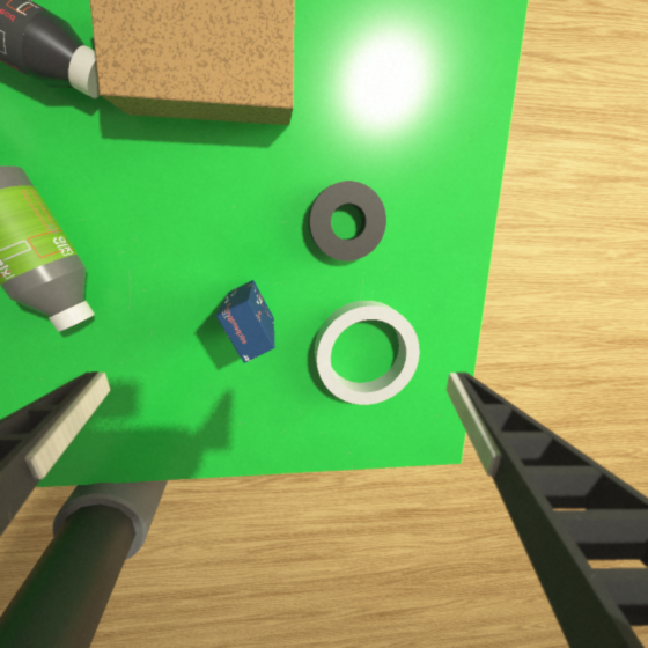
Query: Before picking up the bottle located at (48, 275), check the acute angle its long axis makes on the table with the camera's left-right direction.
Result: Approximately 66°.
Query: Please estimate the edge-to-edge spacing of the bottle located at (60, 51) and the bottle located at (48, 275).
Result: Approximately 6.3 centimetres.
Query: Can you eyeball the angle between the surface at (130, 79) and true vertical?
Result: Approximately 90°.
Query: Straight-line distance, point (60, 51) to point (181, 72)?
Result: Approximately 8.5 centimetres.
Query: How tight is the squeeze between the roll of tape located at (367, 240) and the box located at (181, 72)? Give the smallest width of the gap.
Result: Approximately 6.0 centimetres.
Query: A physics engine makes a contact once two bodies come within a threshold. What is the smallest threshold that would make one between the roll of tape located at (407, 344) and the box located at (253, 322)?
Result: Approximately 4.7 centimetres.
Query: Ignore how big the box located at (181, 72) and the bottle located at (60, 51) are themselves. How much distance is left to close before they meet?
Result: Approximately 0.5 centimetres.
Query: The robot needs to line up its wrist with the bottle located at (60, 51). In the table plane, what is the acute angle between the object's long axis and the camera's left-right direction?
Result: Approximately 28°.
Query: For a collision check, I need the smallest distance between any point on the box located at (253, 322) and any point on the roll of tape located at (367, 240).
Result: Approximately 6.7 centimetres.
